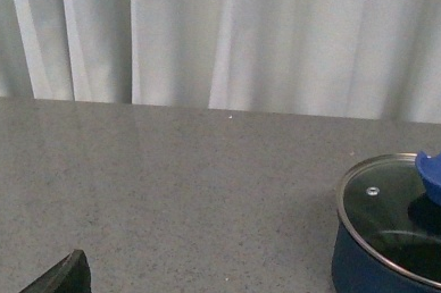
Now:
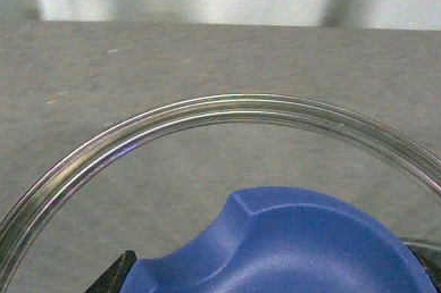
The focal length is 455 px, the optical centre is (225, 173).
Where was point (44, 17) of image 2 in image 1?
[209, 106]
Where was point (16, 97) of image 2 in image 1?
[195, 139]
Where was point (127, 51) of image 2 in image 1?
[258, 124]
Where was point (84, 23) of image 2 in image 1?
[232, 111]
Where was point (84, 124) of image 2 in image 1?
[235, 152]
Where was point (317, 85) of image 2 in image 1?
[378, 145]
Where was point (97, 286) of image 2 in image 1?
on the gripper
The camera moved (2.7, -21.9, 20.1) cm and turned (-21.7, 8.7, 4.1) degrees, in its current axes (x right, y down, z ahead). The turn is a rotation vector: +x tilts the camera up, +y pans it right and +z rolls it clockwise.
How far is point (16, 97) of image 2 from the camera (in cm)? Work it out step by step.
Same point in image 1: (195, 139)
Lens distortion: small
Corrected for the turn = (195, 139) rotated by (21.7, -8.7, -4.1) degrees = (107, -47)
Shift in y = -47 - 97 = -144 px
Pixels from centre = -47 - 173 = -220 px
Depth = (focal length · move down - pixels from centre · move ahead) / shift = (455 · (-21.9) - (-220) · 20.1) / (-144) = (-9964.5 - (-4422)) / (-144) = -5542.5 / (-144) = 38.5 cm
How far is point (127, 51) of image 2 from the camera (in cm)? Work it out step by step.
Same point in image 1: (258, 124)
Lens distortion: small
Corrected for the turn = (258, 124) rotated by (21.7, -8.7, -4.1) degrees = (177, -68)
Shift in y = -68 - 51 = -119 px
Pixels from centre = -68 - 173 = -241 px
Depth = (focal length · move down - pixels from centre · move ahead) / shift = (455 · (-21.9) - (-241) · 20.1) / (-119) = (-9964.5 - (-4844.1)) / (-119) = -5120.4 / (-119) = 43.0 cm
